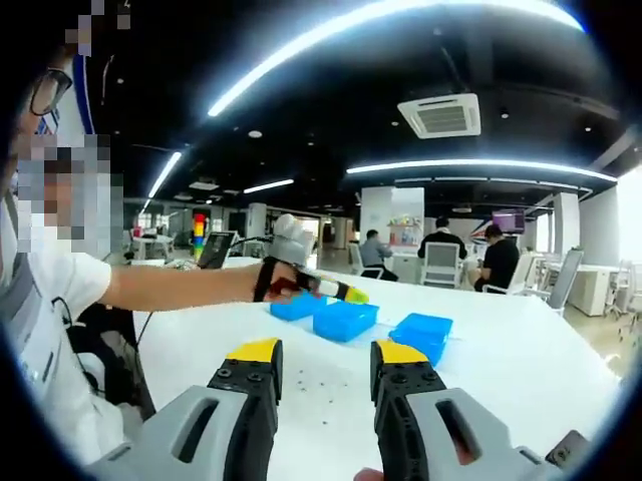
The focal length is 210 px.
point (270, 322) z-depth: 554 millimeters.
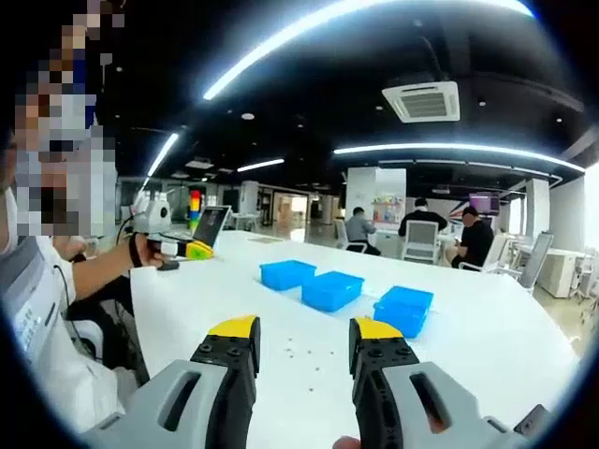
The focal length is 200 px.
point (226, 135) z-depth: 3749 millimeters.
